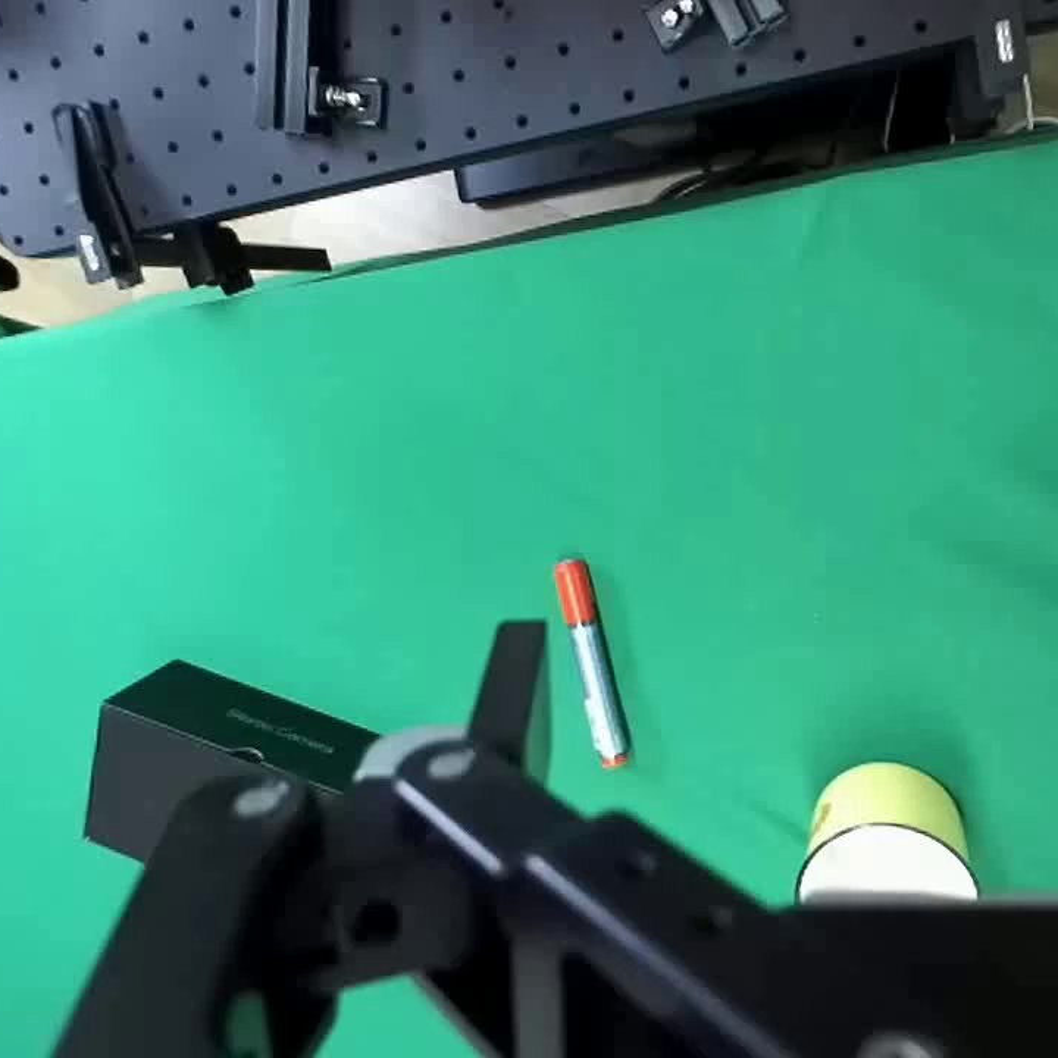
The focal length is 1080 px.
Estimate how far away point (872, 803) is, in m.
0.586
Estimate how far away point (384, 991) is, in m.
0.764
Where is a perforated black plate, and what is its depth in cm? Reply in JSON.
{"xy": [510, 71], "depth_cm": 57.6}
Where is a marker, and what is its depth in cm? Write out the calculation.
Position in the image: (569, 575)
Edge pixels: (567, 560), (617, 767)
Span in the image = √((617 - 567)² + (767 - 560)²) = 213 px
Actual span ≈ 13.1 cm
Depth = focal length × actual span / span in the image = 1080 × 13.1 / 213 = 66.4 cm
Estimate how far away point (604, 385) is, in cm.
61.2
